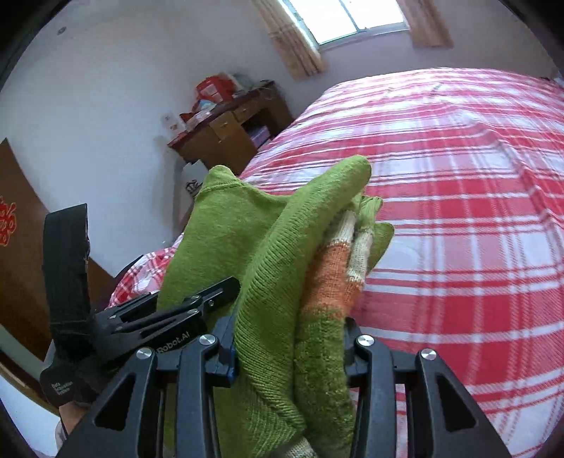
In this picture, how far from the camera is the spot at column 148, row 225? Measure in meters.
about 1.548 meters
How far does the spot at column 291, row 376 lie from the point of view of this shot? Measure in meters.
about 0.072 meters
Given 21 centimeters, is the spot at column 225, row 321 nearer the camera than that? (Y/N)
Y
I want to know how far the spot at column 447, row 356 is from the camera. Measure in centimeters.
about 10.4 centimeters
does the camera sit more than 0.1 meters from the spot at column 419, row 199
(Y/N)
Y
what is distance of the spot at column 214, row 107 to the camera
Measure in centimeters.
about 151.5 centimeters
